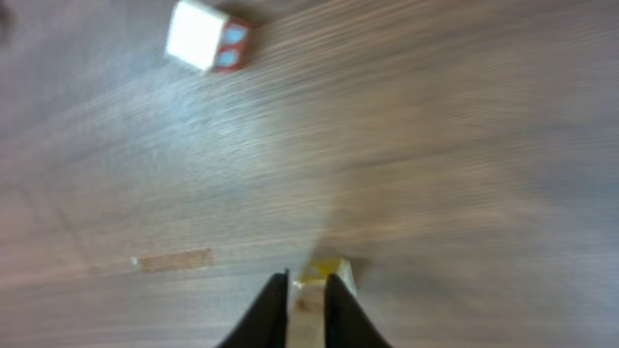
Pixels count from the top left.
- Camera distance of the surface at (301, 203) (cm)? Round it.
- The depth is 22 centimeters.
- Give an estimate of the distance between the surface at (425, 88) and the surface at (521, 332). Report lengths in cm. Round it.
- Roughly 17 centimeters.
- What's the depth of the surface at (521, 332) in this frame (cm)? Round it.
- I'd say 20 centimeters.
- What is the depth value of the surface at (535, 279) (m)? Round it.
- Estimated at 0.19 meters.
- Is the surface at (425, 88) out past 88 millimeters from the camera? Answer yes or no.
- Yes
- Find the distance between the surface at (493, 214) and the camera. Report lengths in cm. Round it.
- It's 19 centimeters away.
